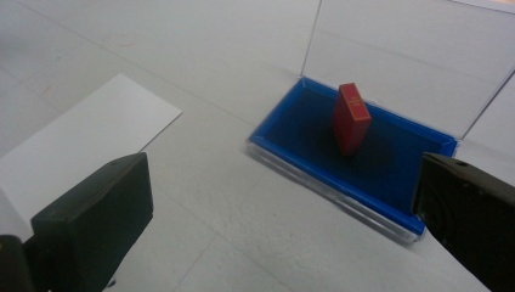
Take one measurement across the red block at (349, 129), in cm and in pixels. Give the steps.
Physical span ≈ 4.6 cm
Edge pixels: (344, 155), (358, 90)
Span in pixels = √((358 - 344)² + (155 - 90)²) = 66 px
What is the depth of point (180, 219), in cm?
19.6
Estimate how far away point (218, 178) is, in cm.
21.2
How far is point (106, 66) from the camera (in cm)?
30.7
